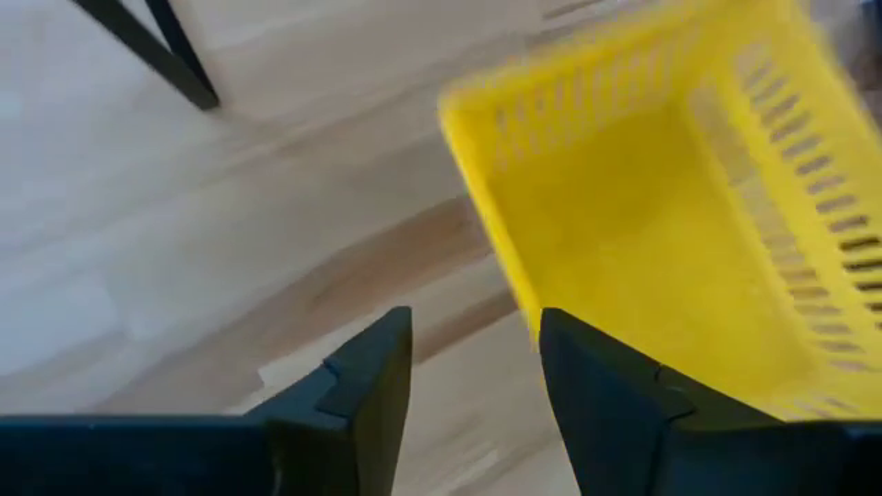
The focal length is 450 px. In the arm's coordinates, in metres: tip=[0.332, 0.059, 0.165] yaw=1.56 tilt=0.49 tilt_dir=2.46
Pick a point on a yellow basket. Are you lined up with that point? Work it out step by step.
Yellow basket: at (669, 152)
Spot straight below the gripper: (370, 290)
Error right in the image ≈ 0.194 m
Error up in the image ≈ 0.092 m
Image right, in the arm's axes = (cos(yaw), sin(yaw)) = (cos(1.56), sin(1.56)) = (0.011, 1.000)
Image up, in the arm's axes = (-sin(yaw), cos(yaw)) = (-1.000, 0.011)
Move = error right × image right + error up × image up = 0.194 × (0.011, 1.000) + 0.092 × (-1.000, 0.011) = (-0.090, 0.195) m
New position = tip + move = (0.332, 0.059) + (-0.090, 0.195) = (0.242, 0.254) m
Length of the move = √((-0.090)² + 0.195²) = 0.215 m
Lined up (within 0.02 m)? 0.215 ≥ 0.02, so no
